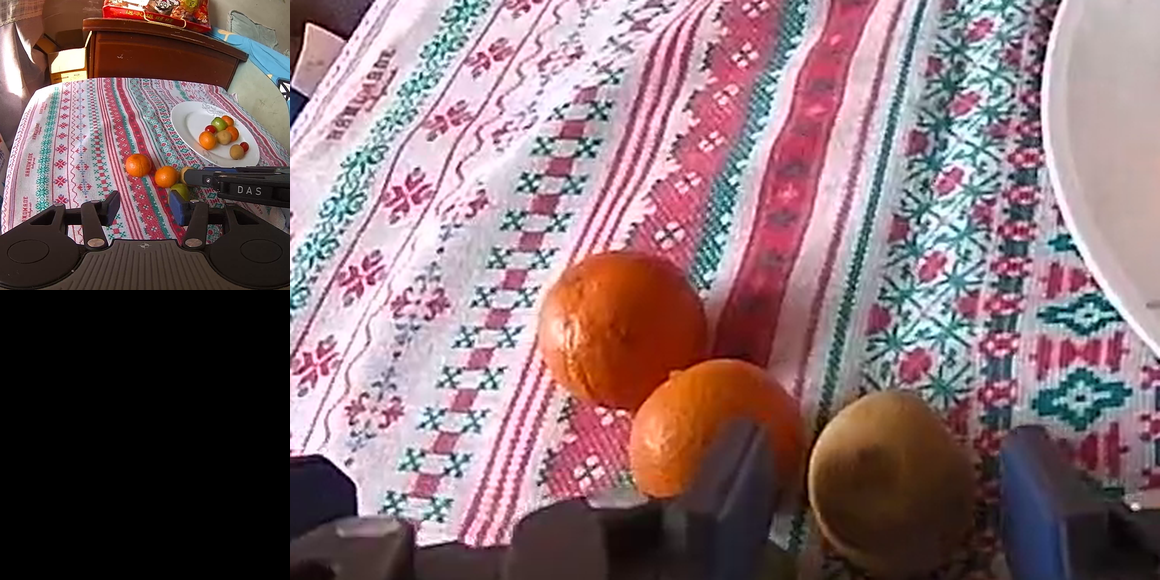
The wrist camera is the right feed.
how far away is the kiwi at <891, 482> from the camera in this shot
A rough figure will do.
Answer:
17 centimetres.
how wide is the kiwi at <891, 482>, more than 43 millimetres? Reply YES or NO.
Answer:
NO.
